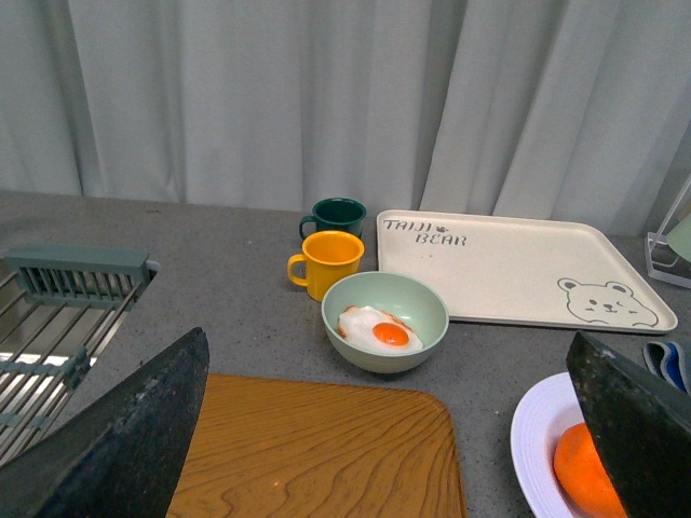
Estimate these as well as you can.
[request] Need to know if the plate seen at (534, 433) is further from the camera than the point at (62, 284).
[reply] no
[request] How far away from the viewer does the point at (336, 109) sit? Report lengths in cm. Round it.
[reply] 65 centimeters
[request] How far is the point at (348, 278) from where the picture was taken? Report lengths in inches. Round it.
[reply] 19 inches
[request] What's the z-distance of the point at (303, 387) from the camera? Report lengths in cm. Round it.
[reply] 42 centimeters
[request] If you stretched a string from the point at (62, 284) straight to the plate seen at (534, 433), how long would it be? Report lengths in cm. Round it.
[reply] 65 centimeters
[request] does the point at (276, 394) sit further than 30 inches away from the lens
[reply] no
